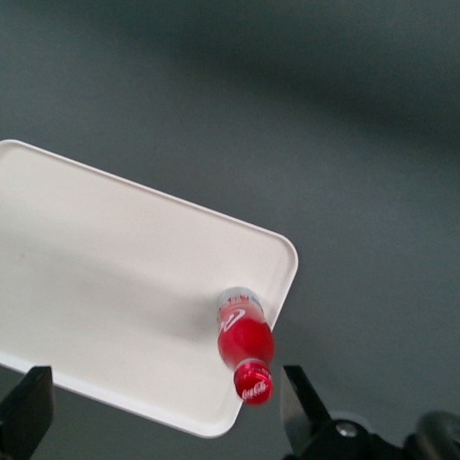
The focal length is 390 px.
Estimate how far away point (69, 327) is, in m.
0.47
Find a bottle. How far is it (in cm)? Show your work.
Pixel: (246, 339)
Opposite edges: (218, 346), (273, 346)
Size in pixels = 273 − 218 = 55 px
True size ≈ 4.9 cm
Distance = focal length × true size ÷ size in pixels = 390 × 4.9 ÷ 55 = 34.7 cm
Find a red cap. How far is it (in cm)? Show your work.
Pixel: (253, 379)
Opposite edges: (253, 362), (253, 404)
Size in pixels = 404 − 362 = 42 px
True size ≈ 3.0 cm
Distance = focal length × true size ÷ size in pixels = 390 × 3.0 ÷ 42 = 27.9 cm
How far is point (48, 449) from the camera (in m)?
0.50
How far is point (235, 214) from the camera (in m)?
0.45
